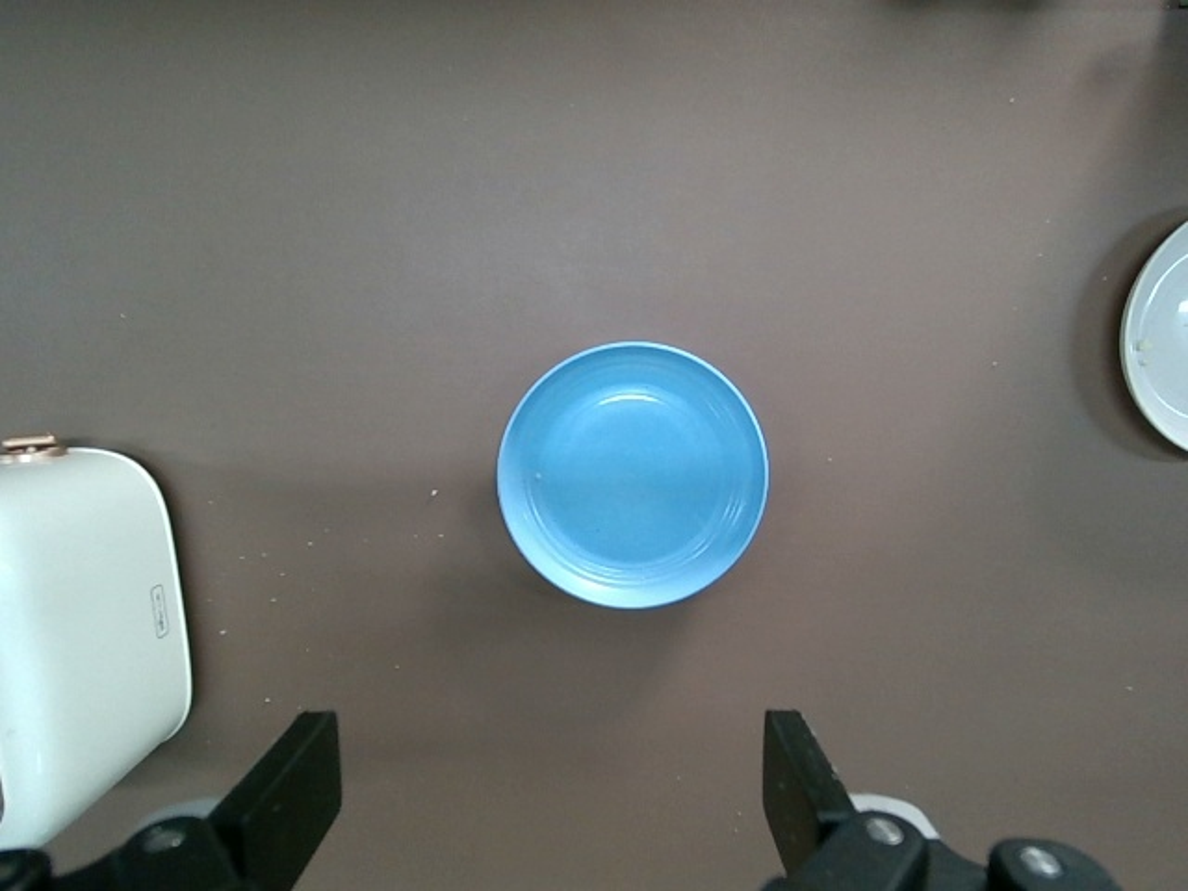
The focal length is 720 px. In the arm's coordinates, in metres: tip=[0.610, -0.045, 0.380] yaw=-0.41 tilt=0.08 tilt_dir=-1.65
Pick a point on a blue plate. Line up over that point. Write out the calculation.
Blue plate: at (633, 453)
Where the gripper would land: (573, 452)
Offset right in the picture ≈ 0.046 m
Offset up in the picture ≈ -0.002 m
Picture right, in the arm's axes = (cos(yaw), sin(yaw)) = (cos(-0.41), sin(-0.41)) = (0.917, -0.399)
Picture up, in the arm's axes = (-sin(yaw), cos(yaw)) = (0.399, 0.917)
Move = offset right · picture right + offset up · picture up = 0.046 · (0.917, -0.399) + (-0.002) · (0.399, 0.917) = (0.041, -0.020) m
Goal = tip + move = (0.610, -0.045) + (0.041, -0.020) = (0.651, -0.065) m
Length of the move = √(0.041² + (-0.020)²) = 0.046 m
Lined up before the move (within 0.02 m)? 0.046 ≥ 0.02, so no
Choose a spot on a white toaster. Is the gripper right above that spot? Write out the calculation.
White toaster: at (93, 620)
Where the gripper would land: (573, 452)
Offset right in the picture ≈ -0.295 m
Offset up in the picture ≈ -0.081 m
Picture right, in the arm's axes = (cos(yaw), sin(yaw)) = (cos(-0.41), sin(-0.41)) = (0.917, -0.399)
Picture up, in the arm's axes = (-sin(yaw), cos(yaw)) = (0.399, 0.917)
Move = offset right · picture right + offset up · picture up = -0.295 · (0.917, -0.399) + (-0.081) · (0.399, 0.917) = (-0.303, 0.043) m
Goal = tip + move = (0.610, -0.045) + (-0.303, 0.043) = (0.307, -0.002) m
Length of the move = √((-0.303)² + 0.043²) = 0.306 m
Lined up (within 0.02 m)? 0.306 ≥ 0.02, so no
